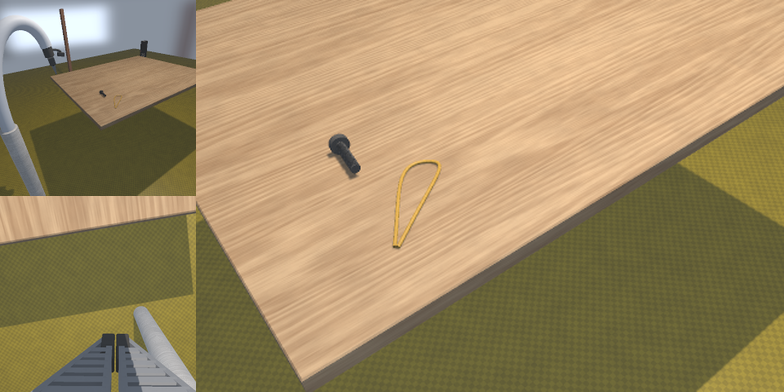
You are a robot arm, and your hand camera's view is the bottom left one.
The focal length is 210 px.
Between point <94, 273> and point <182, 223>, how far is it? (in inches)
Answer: 22 inches
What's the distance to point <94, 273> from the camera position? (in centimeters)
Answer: 118 centimeters
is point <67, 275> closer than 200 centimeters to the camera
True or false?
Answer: true
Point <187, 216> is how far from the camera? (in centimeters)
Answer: 109 centimeters
